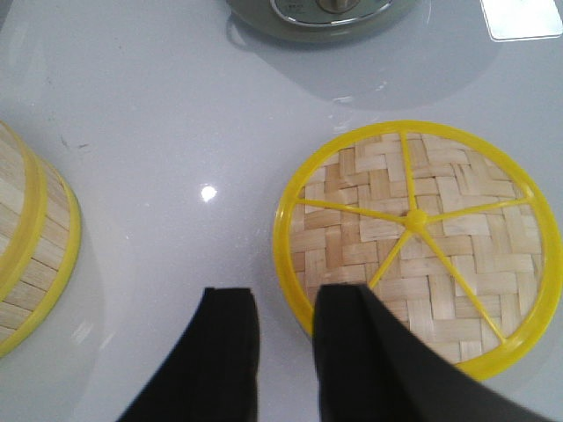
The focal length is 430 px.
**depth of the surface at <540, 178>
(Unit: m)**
0.377 m or so.

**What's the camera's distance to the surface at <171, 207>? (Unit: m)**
Close to 0.401 m.

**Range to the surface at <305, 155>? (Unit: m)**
I'd say 0.412 m.

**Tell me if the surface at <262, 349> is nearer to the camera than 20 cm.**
No.

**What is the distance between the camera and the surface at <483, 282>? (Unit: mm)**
It's 311 mm away.

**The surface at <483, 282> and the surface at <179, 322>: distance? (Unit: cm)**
About 23.4 cm, straight-line.

